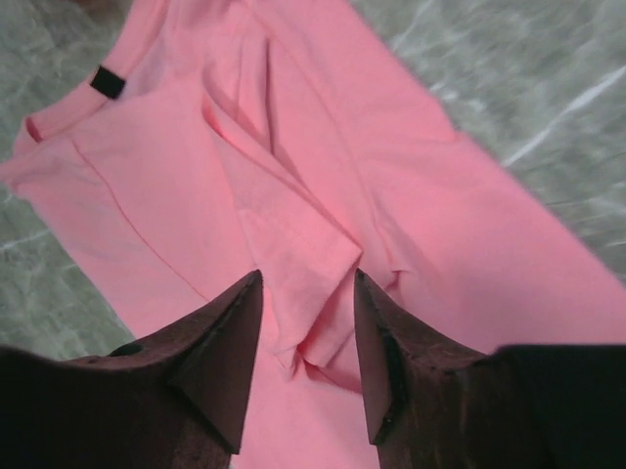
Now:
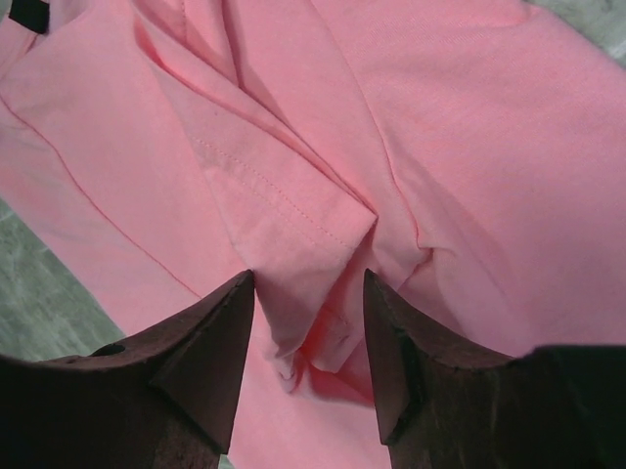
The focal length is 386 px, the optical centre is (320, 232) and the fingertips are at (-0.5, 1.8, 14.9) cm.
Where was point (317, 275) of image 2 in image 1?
[317, 290]
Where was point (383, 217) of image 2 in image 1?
[367, 251]
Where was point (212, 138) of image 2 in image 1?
[251, 188]
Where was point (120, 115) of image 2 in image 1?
[172, 165]
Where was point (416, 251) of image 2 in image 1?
[388, 274]
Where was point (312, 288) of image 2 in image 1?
[312, 299]
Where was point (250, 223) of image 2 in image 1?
[270, 250]
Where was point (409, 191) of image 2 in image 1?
[385, 233]
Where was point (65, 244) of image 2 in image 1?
[94, 262]
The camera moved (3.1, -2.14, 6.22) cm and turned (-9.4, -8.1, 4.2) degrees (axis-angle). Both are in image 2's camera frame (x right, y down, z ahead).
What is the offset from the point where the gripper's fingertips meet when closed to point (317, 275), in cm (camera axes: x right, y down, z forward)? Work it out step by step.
In image 1: (317, 290)
Lens distortion: small
Corrected for the turn = (317, 290) rotated by (9.4, 8.1, -4.2) degrees = (374, 224)
Shift in x = 374 - 317 = 57 px
Pixels from centre = 374 - 320 = 54 px
Depth = (focal length · move right - pixels from centre · move ahead) / shift = (386 · 3.1 - 54 · 6.22) / 57 = (1196.6 - 335.88) / 57 = 860.72 / 57 = 15.1 cm
Right of the camera = (x - centre x) · depth / focal length = (317 - 320) · 15.1 / 386 = -0.1 cm
Down from the camera = (y - centre y) · depth / focal length = (275 - 232) · 15.1 / 386 = 1.7 cm
From the fingertips = (right, down, depth) - fingertips = (-0.1, 1.7, 15.1) - (-0.5, 1.8, 14.9) = (0.4, -0.1, 0.2) cm
Between the fingers? yes
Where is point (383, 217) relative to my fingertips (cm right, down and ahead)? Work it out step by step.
In image 1: (367, 251)
Lens distortion: small
Corrected for the turn = (367, 251) rotated by (9.4, 8.1, -4.2) degrees = (423, 181)
Shift in x = 423 - 383 = 40 px
Pixels from centre = 423 - 320 = 103 px
Depth = (focal length · move right - pixels from centre · move ahead) / shift = (386 · 3.1 - 103 · 6.22) / 40 = (1196.6 - 640.66) / 40 = 555.94 / 40 = 13.9 cm
Right of the camera = (x - centre x) · depth / focal length = (383 - 320) · 13.9 / 386 = 2.3 cm
Down from the camera = (y - centre y) · depth / focal length = (217 - 232) · 13.9 / 386 = -0.5 cm
From the fingertips = (right, down, depth) - fingertips = (2.3, -0.5, 13.9) - (-0.5, 1.8, 14.9) = (2.8, -2.3, -1.0) cm
Between the fingers? no
